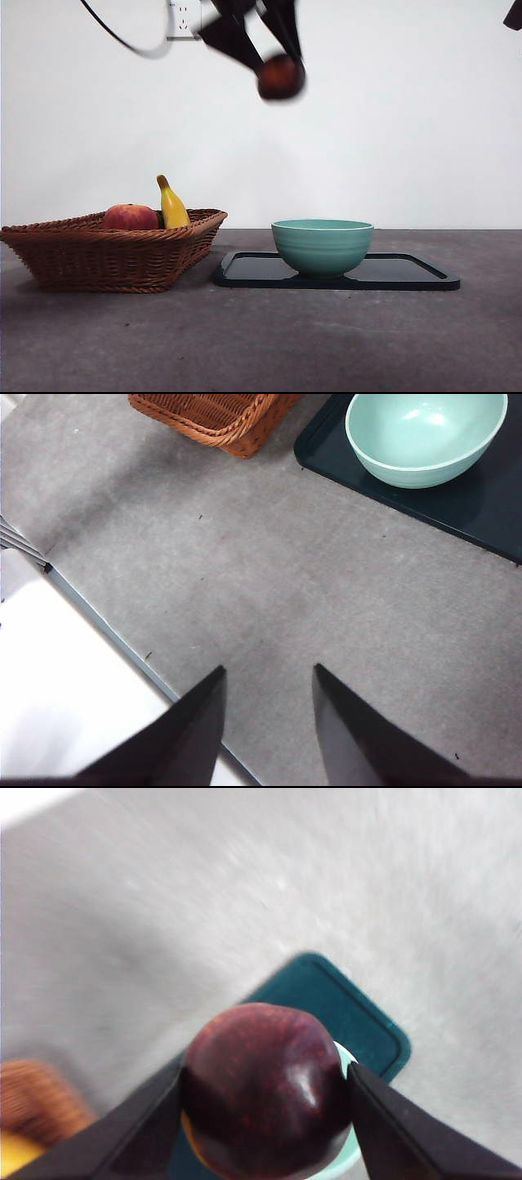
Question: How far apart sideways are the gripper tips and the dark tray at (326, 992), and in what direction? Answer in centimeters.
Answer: right: 6.6cm

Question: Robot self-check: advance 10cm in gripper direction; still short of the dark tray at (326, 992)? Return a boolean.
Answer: true

